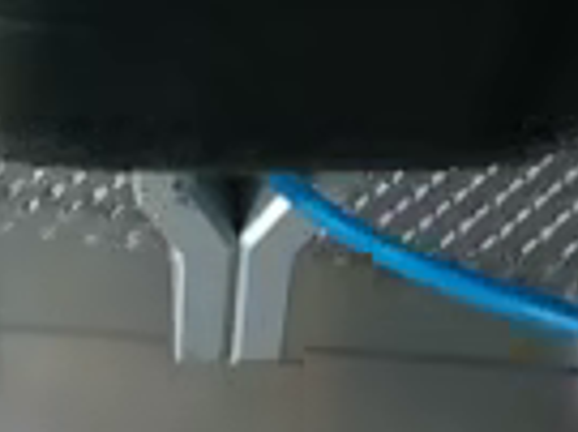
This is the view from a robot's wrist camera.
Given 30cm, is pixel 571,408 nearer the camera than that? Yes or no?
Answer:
No
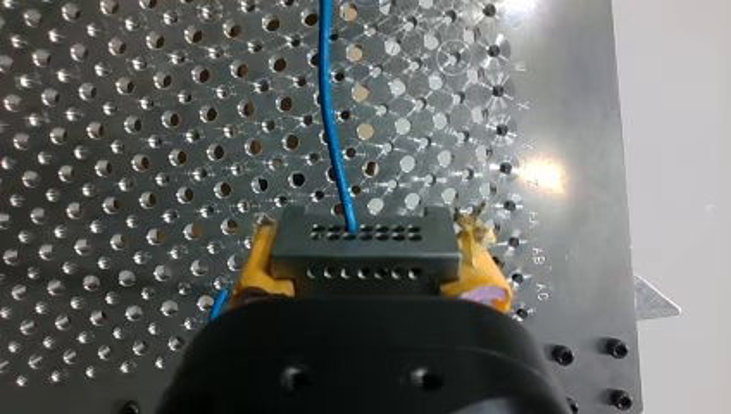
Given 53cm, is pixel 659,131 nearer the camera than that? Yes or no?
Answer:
Yes
